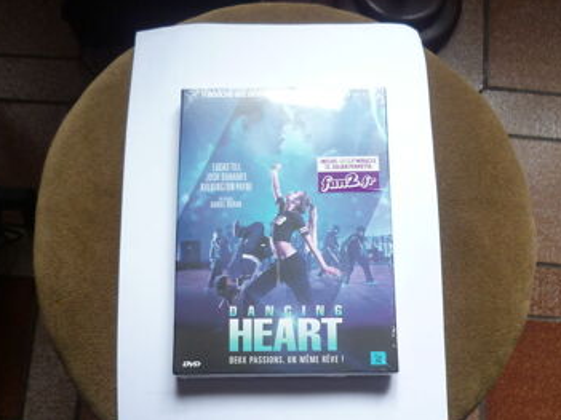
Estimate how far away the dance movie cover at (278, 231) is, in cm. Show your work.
Opposite edges: (288, 87), (288, 376)
Physical size ≈ 19.0 cm
Size in the image = 376 - 87 = 289 px
Focal length ≈ 620 px
Depth = focal length * physical size / size in the image = 620 * 19.0 / 289 = 40.8 cm
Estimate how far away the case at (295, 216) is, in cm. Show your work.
Opposite edges: (284, 90), (284, 376)
Physical size ≈ 18.8 cm
Size in the image = 376 - 90 = 286 px
Depth = focal length * physical size / size in the image = 620 * 18.8 / 286 = 40.8 cm
